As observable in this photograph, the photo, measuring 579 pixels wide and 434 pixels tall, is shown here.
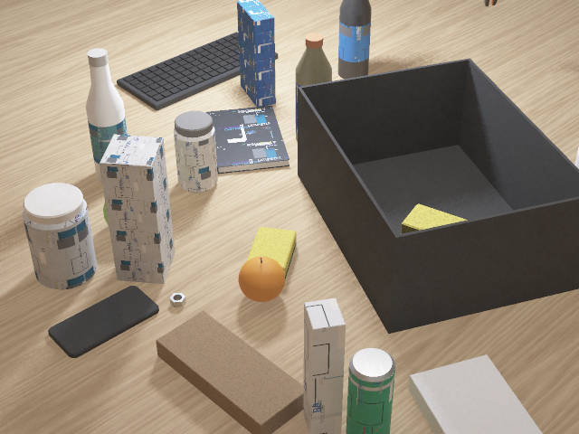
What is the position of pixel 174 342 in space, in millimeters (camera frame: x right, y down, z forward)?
(-152, 165, 1276)

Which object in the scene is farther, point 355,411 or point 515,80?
point 515,80

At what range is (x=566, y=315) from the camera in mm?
1357

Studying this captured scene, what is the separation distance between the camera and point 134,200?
1324mm

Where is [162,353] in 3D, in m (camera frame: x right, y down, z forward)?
(-0.169, 0.182, 1.284)

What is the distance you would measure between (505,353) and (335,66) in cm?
82.0

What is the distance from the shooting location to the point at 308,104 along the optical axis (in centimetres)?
149.0

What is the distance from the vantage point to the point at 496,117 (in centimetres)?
154.0

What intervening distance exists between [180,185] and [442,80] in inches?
18.43

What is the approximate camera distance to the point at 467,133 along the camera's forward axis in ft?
5.423

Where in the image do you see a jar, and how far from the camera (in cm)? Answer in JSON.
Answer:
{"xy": [59, 236], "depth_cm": 134.0}

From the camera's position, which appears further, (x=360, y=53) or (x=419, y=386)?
(x=360, y=53)

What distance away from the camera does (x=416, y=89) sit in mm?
1597

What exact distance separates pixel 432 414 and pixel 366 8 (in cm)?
88.5

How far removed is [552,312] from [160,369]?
21.69 inches

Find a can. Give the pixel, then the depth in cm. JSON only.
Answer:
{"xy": [370, 391], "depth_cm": 109.6}

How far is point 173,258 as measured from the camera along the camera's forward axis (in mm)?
1461

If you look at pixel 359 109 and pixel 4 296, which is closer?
pixel 4 296

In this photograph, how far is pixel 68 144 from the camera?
171.1cm
